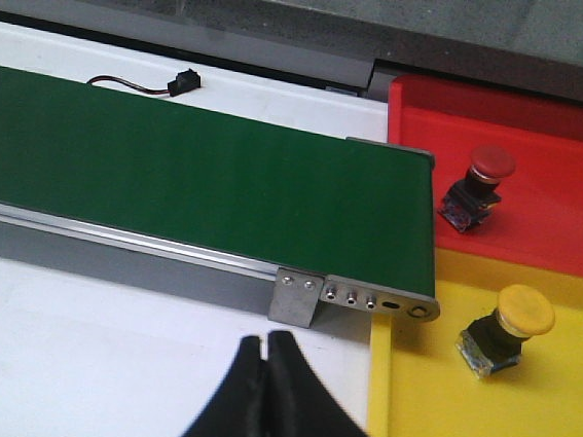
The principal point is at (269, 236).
Starting at the gripper's fingertips, how far do you go along each camera axis (x right, y down, z forward) to get to the yellow button? Answer in inches as x, y, z. [6.7, 0.8, 8.6]
